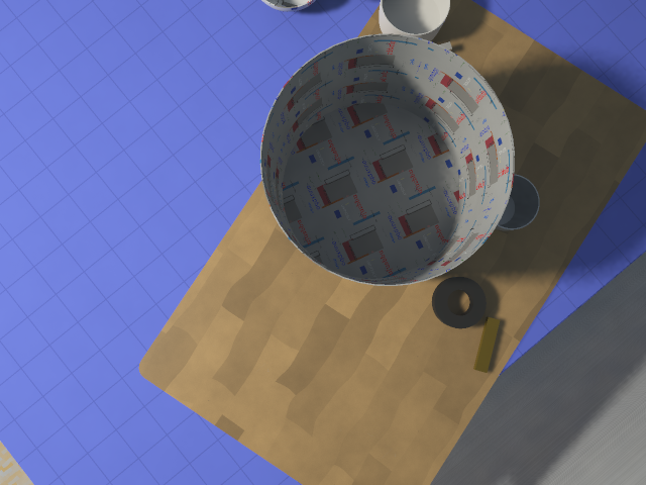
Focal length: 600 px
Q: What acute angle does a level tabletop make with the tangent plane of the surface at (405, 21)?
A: 0 degrees
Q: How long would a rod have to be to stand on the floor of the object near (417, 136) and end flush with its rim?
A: 20 centimeters
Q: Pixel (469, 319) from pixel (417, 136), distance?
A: 24 centimeters
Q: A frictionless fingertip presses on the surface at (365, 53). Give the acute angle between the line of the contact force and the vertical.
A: 89 degrees
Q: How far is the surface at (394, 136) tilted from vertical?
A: 90 degrees
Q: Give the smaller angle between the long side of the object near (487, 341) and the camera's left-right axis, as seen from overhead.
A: 75 degrees
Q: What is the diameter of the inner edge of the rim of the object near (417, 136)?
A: 24 centimeters
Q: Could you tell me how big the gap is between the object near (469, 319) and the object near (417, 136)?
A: 3 centimeters
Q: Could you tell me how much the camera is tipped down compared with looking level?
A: 86 degrees
